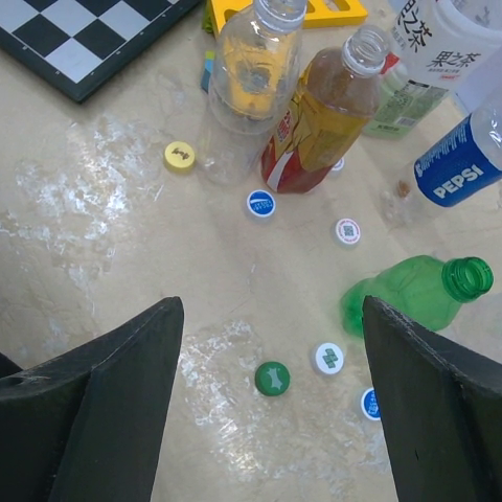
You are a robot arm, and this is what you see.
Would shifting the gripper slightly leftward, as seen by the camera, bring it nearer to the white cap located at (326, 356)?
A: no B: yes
A
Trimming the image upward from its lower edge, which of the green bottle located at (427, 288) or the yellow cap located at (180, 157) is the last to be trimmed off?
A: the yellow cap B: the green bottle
A
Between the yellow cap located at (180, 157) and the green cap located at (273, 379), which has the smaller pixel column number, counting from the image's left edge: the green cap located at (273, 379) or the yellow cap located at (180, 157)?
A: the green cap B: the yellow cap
B
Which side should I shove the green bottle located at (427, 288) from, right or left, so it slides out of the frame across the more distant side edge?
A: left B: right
B
